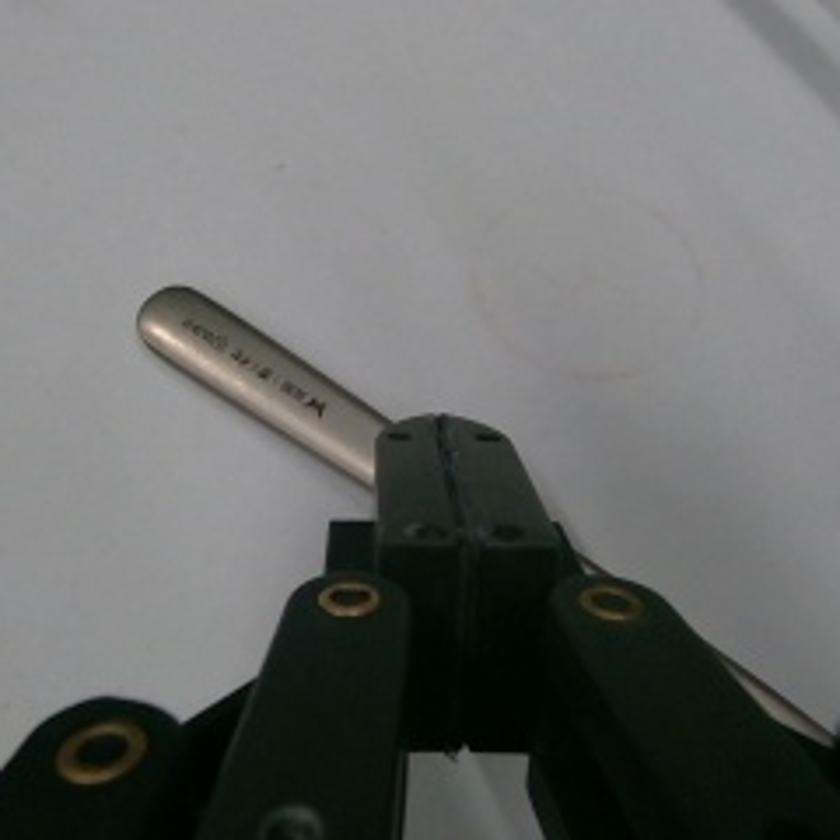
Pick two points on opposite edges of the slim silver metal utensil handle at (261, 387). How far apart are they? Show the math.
Real size: about 1.1 cm
Endpoints: (249, 408), (284, 351)
Size in the image = sqrt((284 - 249)^2 + (408 - 351)^2) = 67 px
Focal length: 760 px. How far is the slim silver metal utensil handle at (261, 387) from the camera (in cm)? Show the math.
Depth = focal length * real size / size in the image = 760 * 1.1 / 67 = 12.5 cm
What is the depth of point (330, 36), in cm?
15.9
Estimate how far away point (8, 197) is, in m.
0.147
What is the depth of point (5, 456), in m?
0.126
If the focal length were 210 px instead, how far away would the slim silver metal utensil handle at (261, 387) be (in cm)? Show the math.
Depth = focal length * real size / size in the image = 210 * 1.1 / 67 = 3.4 cm
